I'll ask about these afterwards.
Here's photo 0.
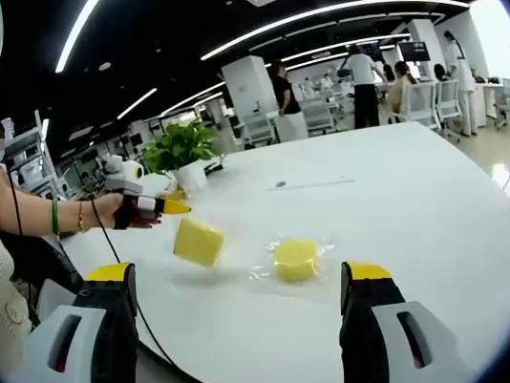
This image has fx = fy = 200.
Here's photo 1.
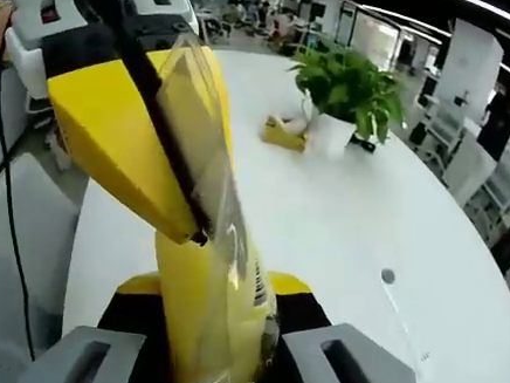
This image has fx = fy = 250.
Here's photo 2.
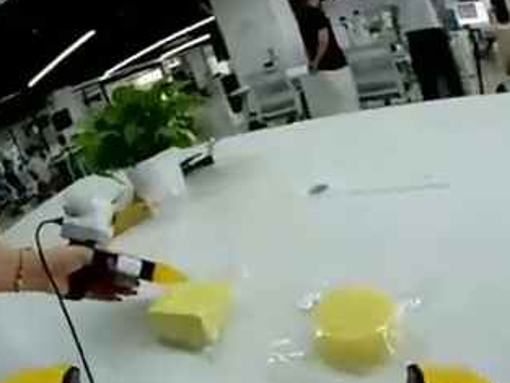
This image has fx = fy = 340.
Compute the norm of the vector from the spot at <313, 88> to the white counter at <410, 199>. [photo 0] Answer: 19.5 ft
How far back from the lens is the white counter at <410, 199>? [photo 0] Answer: 1.2 ft
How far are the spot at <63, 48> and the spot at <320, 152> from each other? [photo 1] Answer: 2.4 ft
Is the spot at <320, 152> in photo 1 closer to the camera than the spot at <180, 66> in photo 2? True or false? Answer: true
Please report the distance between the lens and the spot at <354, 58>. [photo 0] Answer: 7.4 ft
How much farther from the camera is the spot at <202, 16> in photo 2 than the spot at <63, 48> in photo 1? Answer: 17.2 ft
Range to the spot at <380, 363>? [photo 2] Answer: 0.9 ft
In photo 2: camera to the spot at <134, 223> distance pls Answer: 2.7 ft
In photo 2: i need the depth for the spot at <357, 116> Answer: 3.5 ft
